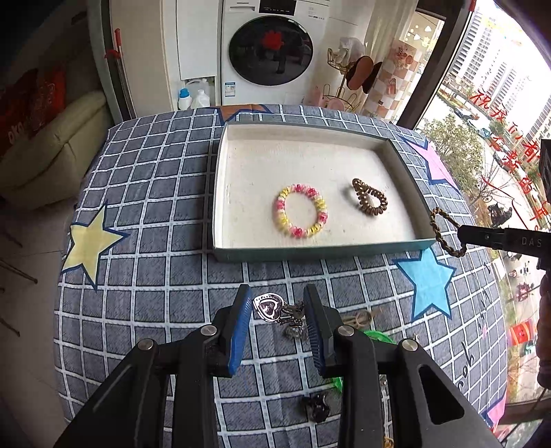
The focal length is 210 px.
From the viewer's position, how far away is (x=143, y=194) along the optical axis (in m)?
0.248

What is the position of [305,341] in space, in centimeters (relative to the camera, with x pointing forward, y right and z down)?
(19.2, 2.7, 10.5)

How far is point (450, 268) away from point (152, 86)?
1282 mm

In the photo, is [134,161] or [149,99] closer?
[134,161]

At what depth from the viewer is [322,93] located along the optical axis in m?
1.213

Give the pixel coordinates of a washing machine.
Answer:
(271, 51)

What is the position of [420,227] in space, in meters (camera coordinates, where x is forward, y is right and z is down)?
(0.270, 0.217, -0.013)

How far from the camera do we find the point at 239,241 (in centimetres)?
23.3

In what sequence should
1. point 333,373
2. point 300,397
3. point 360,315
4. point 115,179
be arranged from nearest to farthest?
point 333,373
point 300,397
point 360,315
point 115,179

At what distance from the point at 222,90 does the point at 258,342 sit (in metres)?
1.445

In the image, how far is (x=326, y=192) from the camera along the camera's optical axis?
0.279m

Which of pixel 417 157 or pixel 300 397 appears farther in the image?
pixel 417 157

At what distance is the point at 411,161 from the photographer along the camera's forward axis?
364 millimetres

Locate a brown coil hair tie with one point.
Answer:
(370,198)

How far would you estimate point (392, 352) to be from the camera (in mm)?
63

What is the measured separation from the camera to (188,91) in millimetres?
1011

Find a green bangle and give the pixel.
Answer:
(377, 335)

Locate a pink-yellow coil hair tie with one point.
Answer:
(300, 211)

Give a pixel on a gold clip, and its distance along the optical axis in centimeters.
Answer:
(362, 316), 20.7 centimeters

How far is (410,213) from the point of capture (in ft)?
0.941

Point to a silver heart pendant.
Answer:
(270,307)

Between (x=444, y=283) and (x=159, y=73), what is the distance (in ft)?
4.138

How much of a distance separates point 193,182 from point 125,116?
42.01 inches
